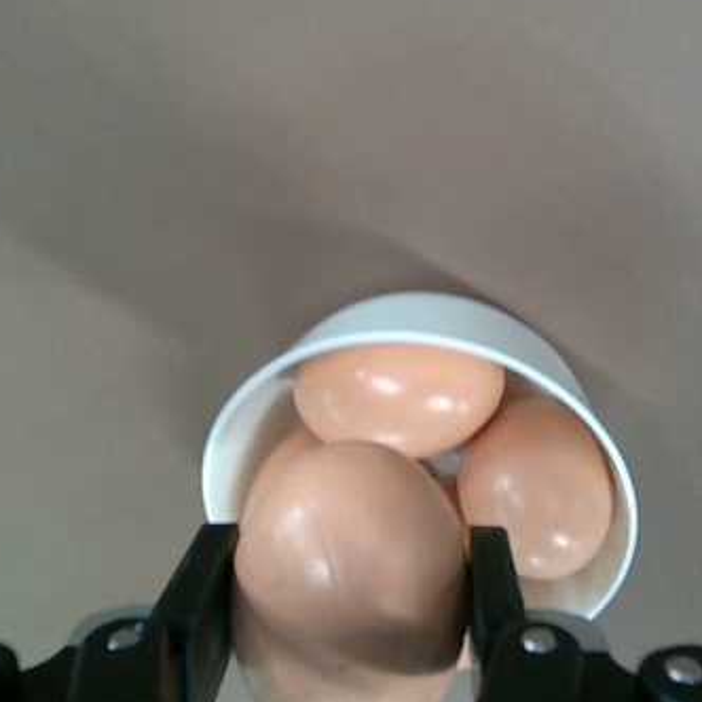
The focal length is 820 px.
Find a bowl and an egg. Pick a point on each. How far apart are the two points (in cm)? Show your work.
Bowl: pixel (259, 417), depth ≈ 23.7 cm
Egg: pixel (413, 398), depth ≈ 21.6 cm
Difference in the image plane ≈ 4.5 cm
Depth difference = 23.7 - 21.6 = 2.1 cm
Straight-line distance = √(difference in the image plane² + depth difference²) = √(4.5² + 2.1²) = 5.0 cm
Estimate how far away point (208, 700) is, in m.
0.13
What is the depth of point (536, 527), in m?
0.21
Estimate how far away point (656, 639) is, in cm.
29.1
